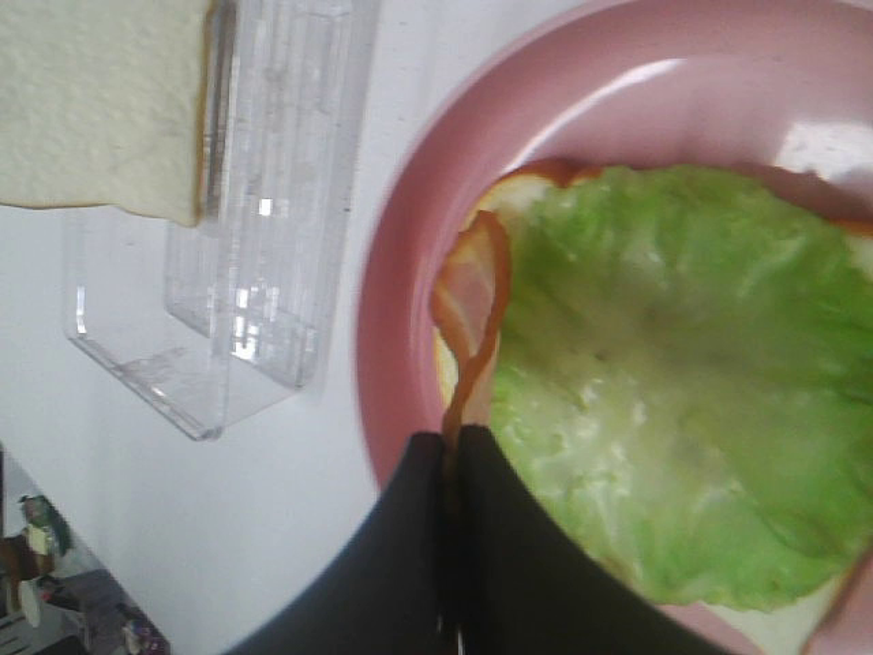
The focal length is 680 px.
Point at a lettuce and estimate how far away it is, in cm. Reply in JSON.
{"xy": [684, 405], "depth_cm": 16.8}
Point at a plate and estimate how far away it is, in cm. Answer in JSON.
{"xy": [756, 88], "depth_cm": 17.2}
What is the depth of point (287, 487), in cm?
33.1
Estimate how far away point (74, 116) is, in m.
0.297
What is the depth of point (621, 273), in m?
0.174
